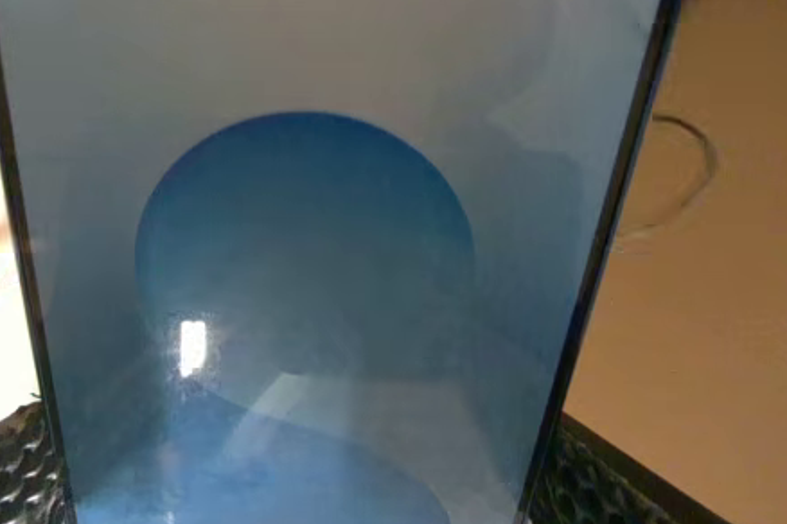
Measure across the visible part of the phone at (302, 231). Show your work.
True size: about 7.6 cm
Edge pixels: (13, 231), (611, 231)
Apparent size = 611 - 13 = 598 px
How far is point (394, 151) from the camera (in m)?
0.069
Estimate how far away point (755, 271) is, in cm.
73.1
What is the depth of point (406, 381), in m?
0.082
